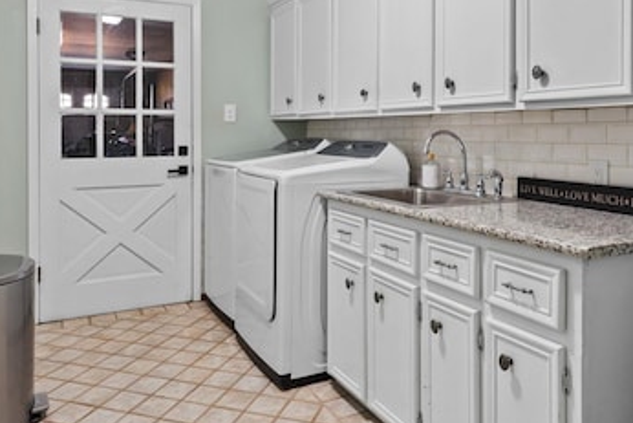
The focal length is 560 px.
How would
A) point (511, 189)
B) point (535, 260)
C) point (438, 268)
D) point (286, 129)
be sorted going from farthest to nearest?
1. point (286, 129)
2. point (511, 189)
3. point (438, 268)
4. point (535, 260)

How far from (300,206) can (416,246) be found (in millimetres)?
811

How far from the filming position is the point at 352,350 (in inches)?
98.3

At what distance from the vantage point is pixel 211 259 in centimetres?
388

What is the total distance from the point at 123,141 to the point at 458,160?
7.55 feet

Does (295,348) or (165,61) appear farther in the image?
(165,61)

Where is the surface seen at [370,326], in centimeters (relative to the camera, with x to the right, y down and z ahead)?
(22, 46, 233)

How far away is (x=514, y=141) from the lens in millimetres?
2412

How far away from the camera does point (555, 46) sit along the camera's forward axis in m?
1.78

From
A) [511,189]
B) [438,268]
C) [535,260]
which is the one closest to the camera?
[535,260]

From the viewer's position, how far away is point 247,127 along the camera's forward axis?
13.7ft

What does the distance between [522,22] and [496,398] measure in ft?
4.09

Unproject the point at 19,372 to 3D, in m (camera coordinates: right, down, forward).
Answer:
(-1.18, 0.63, 2.36)

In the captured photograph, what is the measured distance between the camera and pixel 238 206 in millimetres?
3197

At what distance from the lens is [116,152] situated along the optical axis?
12.5 ft

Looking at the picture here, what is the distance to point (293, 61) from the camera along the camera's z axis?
3733mm

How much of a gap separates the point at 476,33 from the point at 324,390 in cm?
175

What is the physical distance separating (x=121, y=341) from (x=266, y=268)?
1159 millimetres

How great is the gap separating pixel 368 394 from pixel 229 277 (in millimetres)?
1343

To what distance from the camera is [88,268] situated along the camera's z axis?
381 centimetres

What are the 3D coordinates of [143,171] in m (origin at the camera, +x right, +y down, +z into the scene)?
(-1.18, -0.29, 3.87)

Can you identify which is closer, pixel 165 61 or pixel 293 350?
pixel 293 350

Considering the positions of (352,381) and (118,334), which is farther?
(118,334)
